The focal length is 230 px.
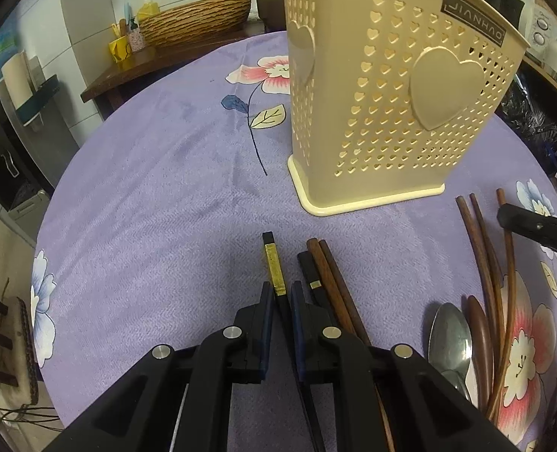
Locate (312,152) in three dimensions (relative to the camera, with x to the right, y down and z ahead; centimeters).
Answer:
(1.8, -3.9, 11.8)

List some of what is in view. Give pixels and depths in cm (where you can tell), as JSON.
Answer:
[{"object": "woven brown basket", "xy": [194, 18]}, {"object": "gold band", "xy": [273, 262]}, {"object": "small gold ring", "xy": [315, 285]}, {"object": "dark wooden spoon", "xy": [480, 327]}, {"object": "purple flowered tablecloth", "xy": [149, 209], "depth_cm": 16.0}, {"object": "steel spoon", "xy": [451, 339], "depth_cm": 9.0}]

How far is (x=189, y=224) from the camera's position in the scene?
0.152m

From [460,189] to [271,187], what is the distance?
17.6 centimetres

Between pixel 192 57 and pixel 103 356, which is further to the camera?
pixel 192 57

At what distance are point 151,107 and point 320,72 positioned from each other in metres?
0.278

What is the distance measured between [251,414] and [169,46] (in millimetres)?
838

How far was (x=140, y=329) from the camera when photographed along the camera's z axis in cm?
11.4

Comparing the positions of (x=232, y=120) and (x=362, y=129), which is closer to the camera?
(x=362, y=129)

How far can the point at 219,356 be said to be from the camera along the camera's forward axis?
65 mm

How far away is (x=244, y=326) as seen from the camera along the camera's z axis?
0.284 ft

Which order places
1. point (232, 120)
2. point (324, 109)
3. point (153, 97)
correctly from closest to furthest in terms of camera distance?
point (324, 109) < point (232, 120) < point (153, 97)

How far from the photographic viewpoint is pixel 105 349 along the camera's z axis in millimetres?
104

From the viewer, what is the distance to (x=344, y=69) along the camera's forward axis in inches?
2.72

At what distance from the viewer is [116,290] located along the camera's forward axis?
12.6 cm

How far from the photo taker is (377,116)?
9.1 cm

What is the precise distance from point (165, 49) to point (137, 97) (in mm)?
437

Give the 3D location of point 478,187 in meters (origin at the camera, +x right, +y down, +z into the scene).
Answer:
(0.206, -0.041, 0.170)
